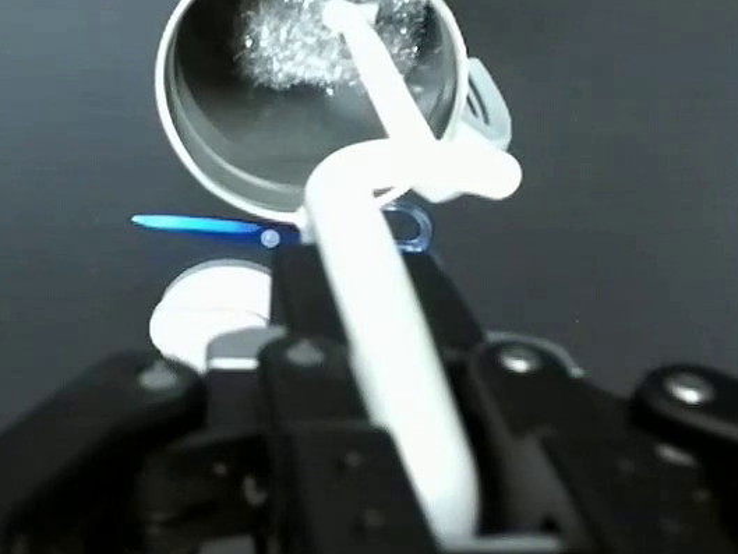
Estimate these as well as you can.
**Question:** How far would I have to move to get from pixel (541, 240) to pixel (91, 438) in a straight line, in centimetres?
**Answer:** distance from pixel (541, 240) to pixel (91, 438) is roughly 49.2 centimetres

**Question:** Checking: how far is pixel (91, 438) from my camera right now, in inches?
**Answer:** In camera coordinates, pixel (91, 438) has a depth of 4.2 inches.

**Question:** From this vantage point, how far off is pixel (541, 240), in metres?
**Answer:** From where the picture was taken, pixel (541, 240) is about 0.582 metres away.

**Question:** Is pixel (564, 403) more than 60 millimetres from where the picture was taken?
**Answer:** Yes

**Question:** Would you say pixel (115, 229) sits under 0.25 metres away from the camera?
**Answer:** No

